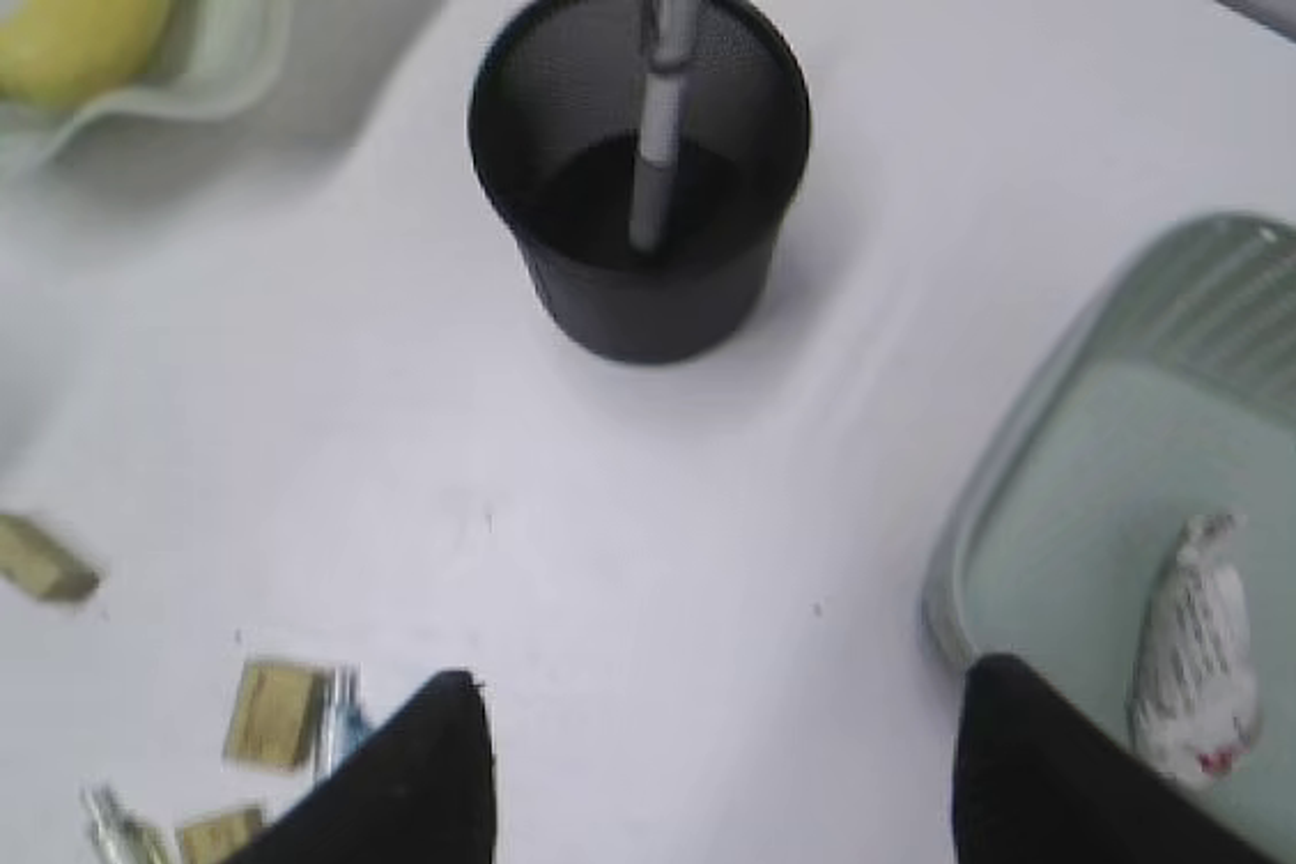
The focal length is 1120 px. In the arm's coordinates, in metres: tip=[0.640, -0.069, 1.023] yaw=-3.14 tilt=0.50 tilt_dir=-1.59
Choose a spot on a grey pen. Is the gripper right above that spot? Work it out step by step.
Grey pen: at (676, 40)
Spot straight below the gripper: (709, 644)
Offset right in the image ≈ -0.008 m
Offset up in the image ≈ 0.145 m
Image right, in the arm's axes = (cos(yaw), sin(yaw)) = (cos(-3.14), sin(-3.14)) = (-1.000, -0.002)
Image up, in the arm's axes = (-sin(yaw), cos(yaw)) = (0.002, -1.000)
Move = offset right · image right + offset up · image up = -0.008 · (-1.000, -0.002) + 0.145 · (0.002, -1.000) = (0.008, -0.145) m
Target = tip + move = (0.640, -0.069) + (0.008, -0.145) = (0.648, -0.214) m
Distance to move = √(0.008² + (-0.145)²) = 0.145 m
Lined up (within 0.02 m)? 0.145 ≥ 0.02, so no
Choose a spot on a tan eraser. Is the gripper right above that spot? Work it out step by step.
Tan eraser: at (37, 564)
Spot straight below the gripper: (709, 644)
Offset right in the image ≈ -0.193 m
Offset up in the image ≈ 0.027 m
Image right, in the arm's axes = (cos(yaw), sin(yaw)) = (cos(-3.14), sin(-3.14)) = (-1.000, -0.002)
Image up, in the arm's axes = (-sin(yaw), cos(yaw)) = (0.002, -1.000)
Move = offset right · image right + offset up · image up = -0.193 · (-1.000, -0.002) + 0.027 · (0.002, -1.000) = (0.193, -0.027) m
Target = tip + move = (0.640, -0.069) + (0.193, -0.027) = (0.833, -0.096) m
Distance to move = √(0.193² + (-0.027)²) = 0.195 m
Lined up (within 0.02 m)? 0.195 ≥ 0.02, so no
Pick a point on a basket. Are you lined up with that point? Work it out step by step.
Basket: at (1258, 373)
Spot straight below the gripper: (709, 644)
Offset right in the image ≈ 0.170 m
Offset up in the image ≈ 0.084 m
Image right, in the arm's axes = (cos(yaw), sin(yaw)) = (cos(-3.14), sin(-3.14)) = (-1.000, -0.002)
Image up, in the arm's axes = (-sin(yaw), cos(yaw)) = (0.002, -1.000)
Move = offset right · image right + offset up · image up = 0.170 · (-1.000, -0.002) + 0.084 · (0.002, -1.000) = (-0.170, -0.084) m
Target = tip + move = (0.640, -0.069) + (-0.170, -0.084) = (0.470, -0.153) m
Distance to move = √((-0.170)² + (-0.084)²) = 0.190 m
Lined up (within 0.02 m)? 0.190 ≥ 0.02, so no
